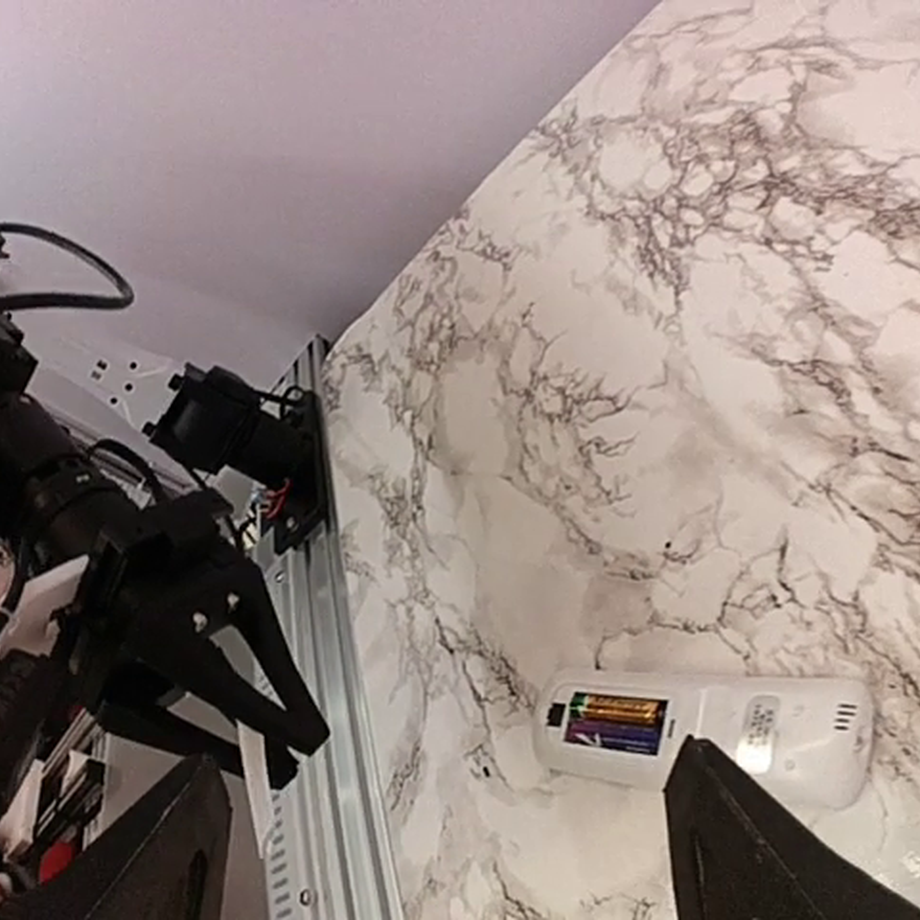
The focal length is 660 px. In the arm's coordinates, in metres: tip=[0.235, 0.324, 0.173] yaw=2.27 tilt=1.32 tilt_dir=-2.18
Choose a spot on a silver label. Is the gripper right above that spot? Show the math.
Silver label: pixel (754, 752)
Spot straight below the gripper: (788, 833)
Offset right in the image ≈ 0.000 m
Offset up in the image ≈ 0.028 m
Image right, in the arm's axes = (cos(yaw), sin(yaw)) = (cos(2.27), sin(2.27)) = (-0.644, 0.765)
Image up, in the arm's axes = (-sin(yaw), cos(yaw)) = (-0.765, -0.644)
Move = offset right × image right + offset up × image up = 0.000 × (-0.644, 0.765) + 0.028 × (-0.765, -0.644) = (-0.021, -0.018) m
Goal = tip + move = (0.235, 0.324) + (-0.021, -0.018) = (0.214, 0.306) m
Length of the move = √((-0.021)² + (-0.018)²) = 0.028 m
Lined up (within 0.02 m)? 0.028 ≥ 0.02, so no
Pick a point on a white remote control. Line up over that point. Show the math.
White remote control: pixel (798, 733)
Spot straight below the gripper: (788, 833)
Offset right in the image ≈ 0.017 m
Offset up in the image ≈ 0.029 m
Image right, in the arm's axes = (cos(yaw), sin(yaw)) = (cos(2.27), sin(2.27)) = (-0.644, 0.765)
Image up, in the arm's axes = (-sin(yaw), cos(yaw)) = (-0.765, -0.644)
Move = offset right × image right + offset up × image up = 0.017 × (-0.644, 0.765) + 0.029 × (-0.765, -0.644) = (-0.033, -0.006) m
Goal = tip + move = (0.235, 0.324) + (-0.033, -0.006) = (0.202, 0.318) m
Length of the move = √((-0.033)² + (-0.006)²) = 0.034 m
Lined up before the move (within 0.02 m)? 0.034 ≥ 0.02, so no
